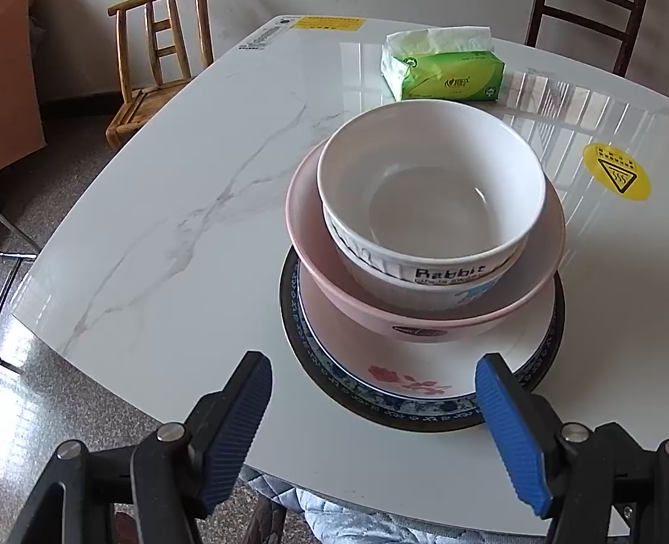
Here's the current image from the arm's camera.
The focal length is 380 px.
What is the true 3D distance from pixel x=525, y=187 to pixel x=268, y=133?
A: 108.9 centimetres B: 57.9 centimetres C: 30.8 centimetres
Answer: C
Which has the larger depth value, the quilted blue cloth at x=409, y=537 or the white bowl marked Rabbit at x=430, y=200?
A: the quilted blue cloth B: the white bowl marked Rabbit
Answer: A
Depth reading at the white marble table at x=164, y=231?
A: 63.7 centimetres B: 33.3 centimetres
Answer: B
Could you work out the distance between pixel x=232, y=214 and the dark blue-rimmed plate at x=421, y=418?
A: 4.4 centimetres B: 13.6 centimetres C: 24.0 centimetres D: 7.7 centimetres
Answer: C
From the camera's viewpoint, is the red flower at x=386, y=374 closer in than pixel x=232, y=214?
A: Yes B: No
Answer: A
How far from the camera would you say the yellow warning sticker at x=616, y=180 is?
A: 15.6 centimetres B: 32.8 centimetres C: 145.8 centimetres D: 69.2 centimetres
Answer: B
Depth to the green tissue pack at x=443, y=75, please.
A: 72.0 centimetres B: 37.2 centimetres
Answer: B
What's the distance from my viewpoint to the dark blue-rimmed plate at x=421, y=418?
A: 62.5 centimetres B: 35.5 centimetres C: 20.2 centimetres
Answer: C
